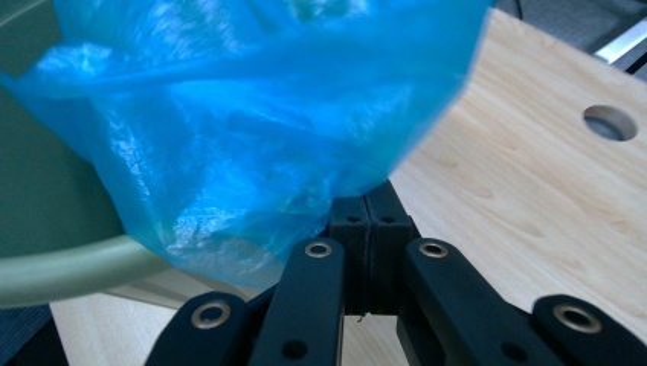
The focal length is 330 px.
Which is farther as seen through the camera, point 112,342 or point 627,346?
point 112,342

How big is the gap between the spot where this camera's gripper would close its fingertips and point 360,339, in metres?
0.171

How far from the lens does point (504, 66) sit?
39.2 cm

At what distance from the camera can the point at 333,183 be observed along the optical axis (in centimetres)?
9.6

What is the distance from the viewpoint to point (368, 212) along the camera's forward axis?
8.6cm

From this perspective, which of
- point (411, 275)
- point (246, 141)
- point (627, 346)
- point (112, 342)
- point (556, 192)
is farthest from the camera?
point (556, 192)

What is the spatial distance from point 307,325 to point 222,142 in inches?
2.29

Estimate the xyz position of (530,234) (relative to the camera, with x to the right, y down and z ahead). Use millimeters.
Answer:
(177, 44, 282)

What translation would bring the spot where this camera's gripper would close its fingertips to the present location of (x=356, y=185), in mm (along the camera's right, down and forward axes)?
(1, -6, -15)

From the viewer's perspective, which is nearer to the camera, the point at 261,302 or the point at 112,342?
the point at 261,302

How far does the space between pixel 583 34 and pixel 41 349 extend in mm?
1861

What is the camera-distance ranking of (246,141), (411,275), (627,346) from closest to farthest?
1. (627,346)
2. (411,275)
3. (246,141)

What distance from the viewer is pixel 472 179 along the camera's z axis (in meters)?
0.312

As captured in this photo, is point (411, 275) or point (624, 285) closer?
point (411, 275)

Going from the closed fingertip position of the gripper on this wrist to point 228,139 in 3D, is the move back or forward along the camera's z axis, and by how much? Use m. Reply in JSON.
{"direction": "back", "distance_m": 0.020}

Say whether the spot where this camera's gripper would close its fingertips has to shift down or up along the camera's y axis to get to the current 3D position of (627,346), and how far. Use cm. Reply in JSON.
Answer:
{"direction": "down", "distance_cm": 1.7}

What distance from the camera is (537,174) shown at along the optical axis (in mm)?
312

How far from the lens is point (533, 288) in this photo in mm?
258

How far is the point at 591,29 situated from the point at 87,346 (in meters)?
1.882

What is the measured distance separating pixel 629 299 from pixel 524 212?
0.093 m

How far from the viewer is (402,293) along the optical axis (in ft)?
0.250

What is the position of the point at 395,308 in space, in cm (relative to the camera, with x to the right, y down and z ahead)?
(1.8, 3.0, 8.0)

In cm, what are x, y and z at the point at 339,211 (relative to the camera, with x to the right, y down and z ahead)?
(0.4, 0.7, 8.6)

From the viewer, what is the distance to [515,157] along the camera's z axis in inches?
12.73

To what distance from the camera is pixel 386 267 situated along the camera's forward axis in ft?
0.260

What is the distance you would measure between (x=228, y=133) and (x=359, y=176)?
0.040 metres

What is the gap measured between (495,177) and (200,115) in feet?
0.970
